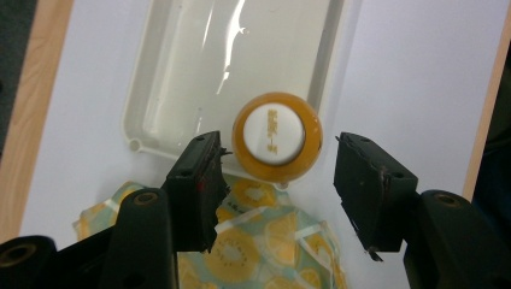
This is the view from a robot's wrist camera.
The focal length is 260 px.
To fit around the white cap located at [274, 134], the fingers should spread 1.2 inches.
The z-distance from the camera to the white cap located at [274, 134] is 5.1 inches.
